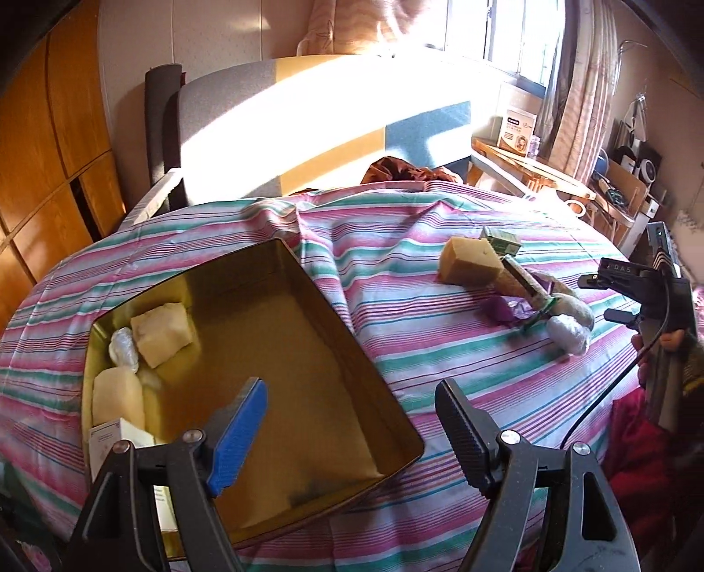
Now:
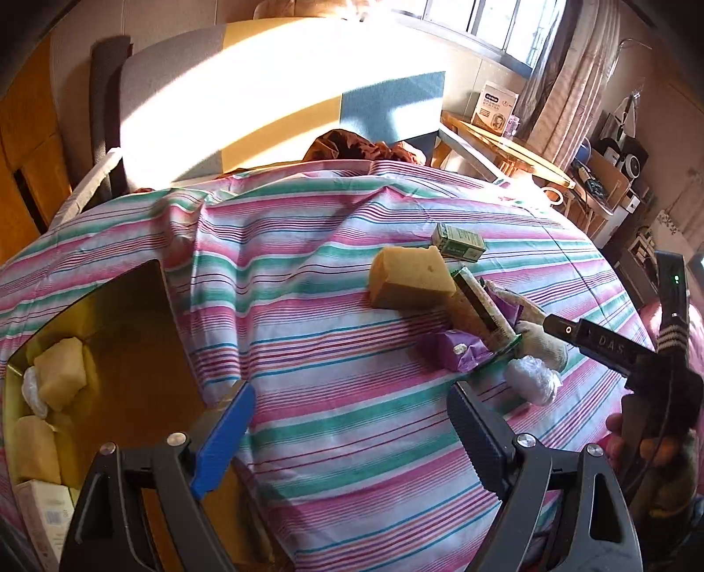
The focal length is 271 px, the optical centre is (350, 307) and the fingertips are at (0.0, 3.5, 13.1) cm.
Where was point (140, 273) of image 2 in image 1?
[257, 250]
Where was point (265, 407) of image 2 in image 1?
[378, 345]
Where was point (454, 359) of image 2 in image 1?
[510, 311]
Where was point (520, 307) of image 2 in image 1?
[552, 283]
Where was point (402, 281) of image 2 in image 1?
[466, 259]
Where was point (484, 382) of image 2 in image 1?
[531, 337]
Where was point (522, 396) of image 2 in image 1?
[562, 347]
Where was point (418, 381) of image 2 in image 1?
[485, 332]
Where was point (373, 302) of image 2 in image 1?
[445, 279]
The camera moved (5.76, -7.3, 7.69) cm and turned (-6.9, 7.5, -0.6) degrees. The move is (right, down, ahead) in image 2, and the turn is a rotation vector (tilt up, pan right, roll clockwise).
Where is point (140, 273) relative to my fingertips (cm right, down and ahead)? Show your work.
Match in image 1: (257, 250)
Lens distortion: too large to triangulate
Depth by eye ≈ 20.0 cm
Right of the camera ≈ -20.1 cm
Down from the camera ≈ -3.3 cm
Offset = (right, down, depth) - fingertips = (-20.1, -3.3, 20.0) - (0.0, 3.5, 13.1) = (-20.1, -6.8, 6.9) cm
Between the fingers? no
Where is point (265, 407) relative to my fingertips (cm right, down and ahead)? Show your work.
Match in image 1: (378, 345)
Lens distortion: too large to triangulate
Depth by eye ≈ 19.7 cm
Right of the camera ≈ -6.7 cm
Down from the camera ≈ 7.9 cm
Offset = (right, down, depth) - fingertips = (-6.7, 7.9, 19.7) - (0.0, 3.5, 13.1) = (-6.7, 4.4, 6.6) cm
Between the fingers? no
